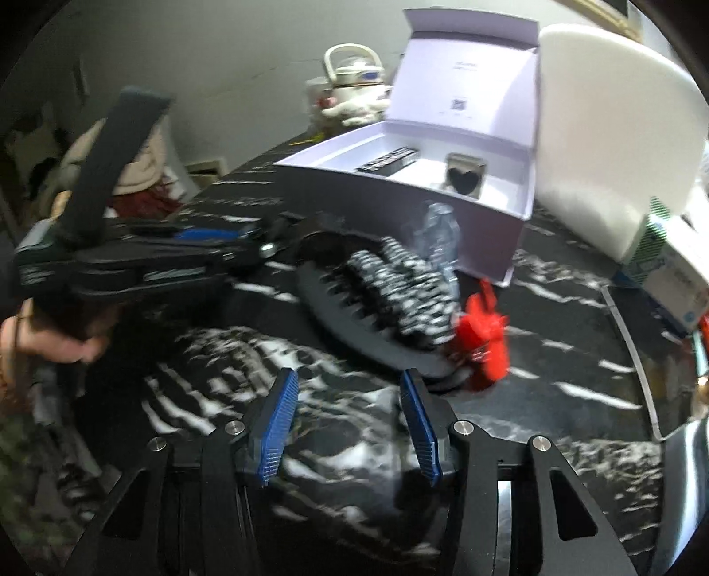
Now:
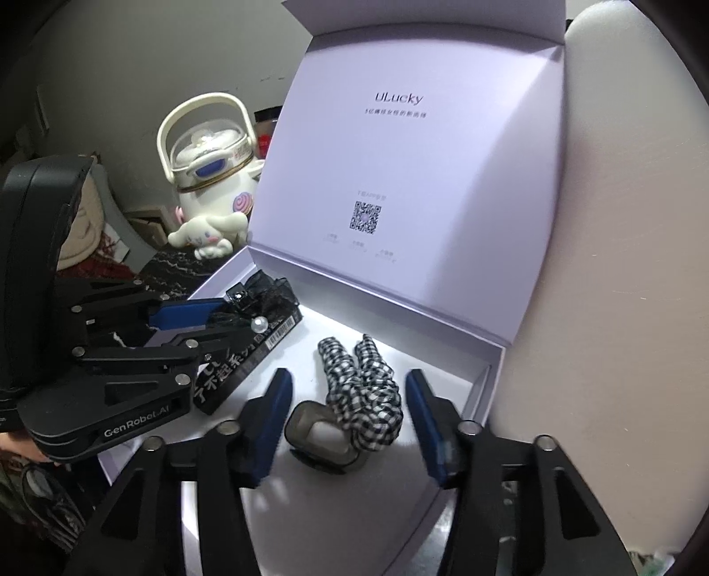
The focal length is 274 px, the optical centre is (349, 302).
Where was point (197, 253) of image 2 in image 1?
[347, 121]
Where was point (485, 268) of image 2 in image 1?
[512, 121]
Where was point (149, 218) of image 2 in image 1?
[203, 171]
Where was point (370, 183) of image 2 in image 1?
[458, 93]
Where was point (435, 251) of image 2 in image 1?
[491, 115]
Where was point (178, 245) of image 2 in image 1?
[331, 115]
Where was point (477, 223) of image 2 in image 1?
[506, 107]
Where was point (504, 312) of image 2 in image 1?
[524, 136]
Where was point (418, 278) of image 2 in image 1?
[485, 125]
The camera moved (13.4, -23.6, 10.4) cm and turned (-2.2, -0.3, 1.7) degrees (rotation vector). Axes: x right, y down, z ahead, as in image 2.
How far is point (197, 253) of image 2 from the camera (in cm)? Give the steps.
Match in image 1: (347, 121)
Lens distortion: too large to triangulate
Estimated depth ≈ 23.0 cm
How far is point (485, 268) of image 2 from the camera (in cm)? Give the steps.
Match in image 1: (512, 121)
Lens distortion: too large to triangulate
Estimated depth ≈ 13.8 cm
